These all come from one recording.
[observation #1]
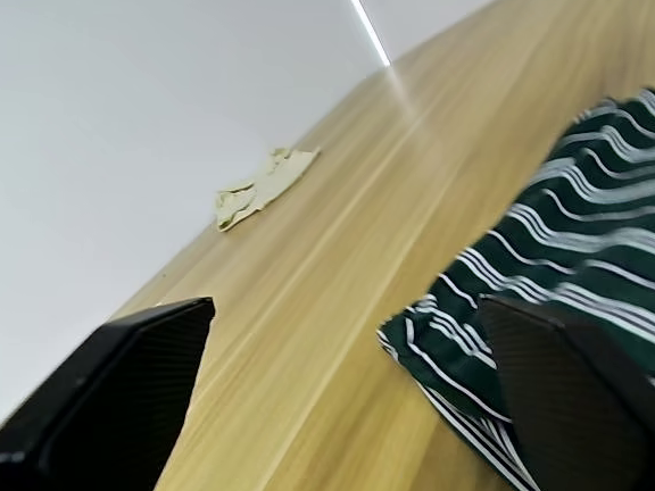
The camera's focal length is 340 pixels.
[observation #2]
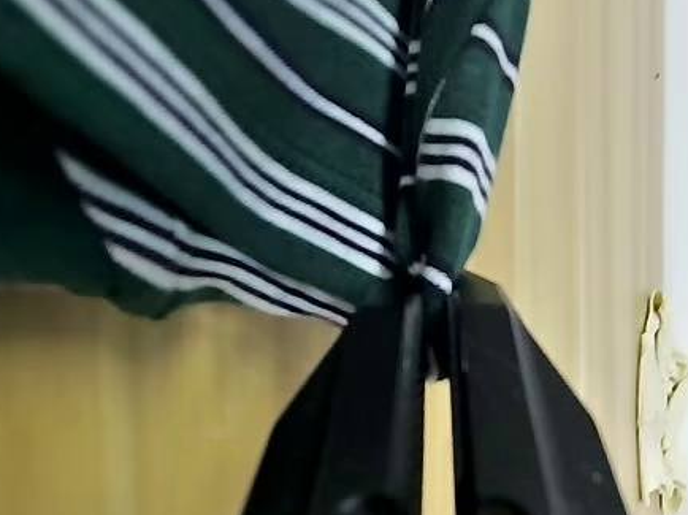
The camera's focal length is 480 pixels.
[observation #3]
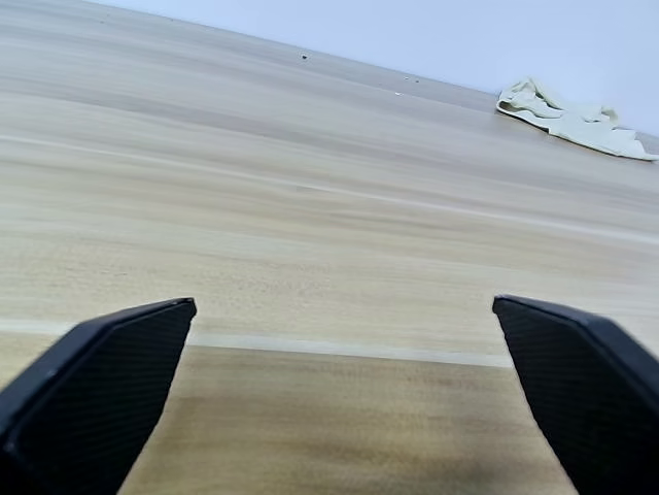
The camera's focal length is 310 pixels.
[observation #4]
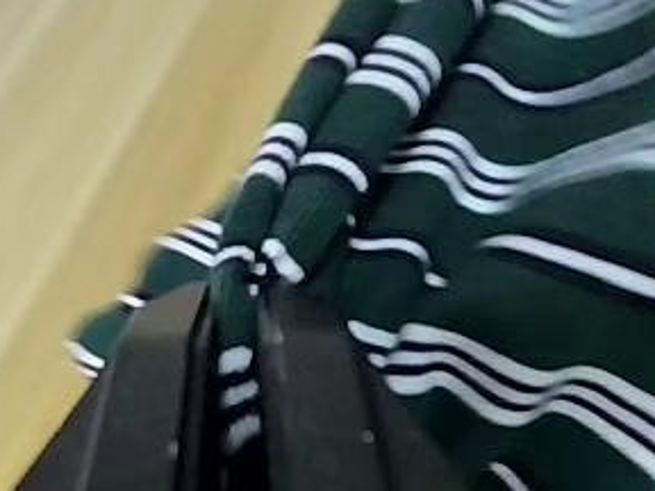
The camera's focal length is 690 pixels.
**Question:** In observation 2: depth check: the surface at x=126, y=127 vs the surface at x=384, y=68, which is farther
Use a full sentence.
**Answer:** Between the surface at x=126, y=127 and the surface at x=384, y=68, the greater distance from the camera belongs to the surface at x=384, y=68.

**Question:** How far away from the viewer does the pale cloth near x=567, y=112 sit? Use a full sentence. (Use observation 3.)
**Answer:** The camera sees the pale cloth near x=567, y=112 at a depth of 52.3 cm.

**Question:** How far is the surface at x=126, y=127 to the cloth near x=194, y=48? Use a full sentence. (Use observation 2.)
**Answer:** From the surface at x=126, y=127 to the cloth near x=194, y=48 it is 2.2 cm.

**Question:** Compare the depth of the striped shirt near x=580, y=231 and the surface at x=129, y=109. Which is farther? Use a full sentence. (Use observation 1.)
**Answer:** Looking at the striped shirt near x=580, y=231 and the surface at x=129, y=109, the one further back is the surface at x=129, y=109.

